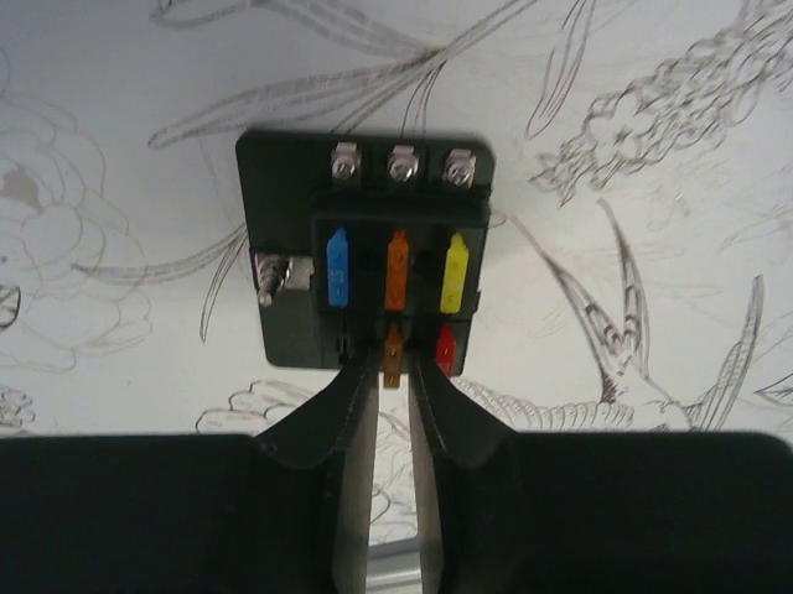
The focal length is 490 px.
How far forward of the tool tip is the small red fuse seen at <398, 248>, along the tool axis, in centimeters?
0.5cm
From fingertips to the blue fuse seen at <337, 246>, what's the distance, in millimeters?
43mm
